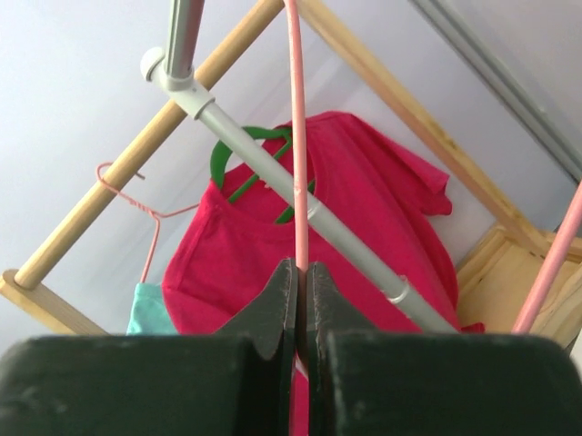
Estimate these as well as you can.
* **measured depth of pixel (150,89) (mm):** 614
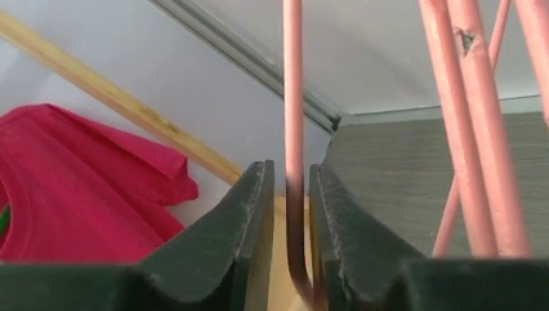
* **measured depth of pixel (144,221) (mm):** 728
